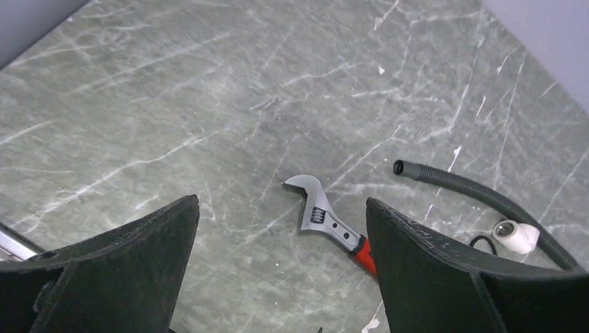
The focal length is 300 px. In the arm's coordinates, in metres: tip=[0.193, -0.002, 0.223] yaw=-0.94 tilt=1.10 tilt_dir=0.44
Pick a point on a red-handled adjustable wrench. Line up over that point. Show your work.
Red-handled adjustable wrench: pixel (319, 220)
Going straight down, the gripper lands at: (224, 213)
Offset right in the image ≈ 0.114 m
Offset up in the image ≈ -0.007 m
Image right, in the arm's axes = (cos(yaw), sin(yaw)) = (cos(-0.94), sin(-0.94)) = (0.590, -0.808)
Image up, in the arm's axes = (-sin(yaw), cos(yaw)) = (0.808, 0.590)
Move = offset right × image right + offset up × image up = 0.114 × (0.590, -0.808) + (-0.007) × (0.808, 0.590) = (0.062, -0.096) m
Goal = tip + move = (0.193, -0.002) + (0.062, -0.096) = (0.255, -0.098) m
Distance to move = √(0.062² + (-0.096)²) = 0.114 m
Lined up already (within 0.02 m)? 0.114 ≥ 0.02, so no
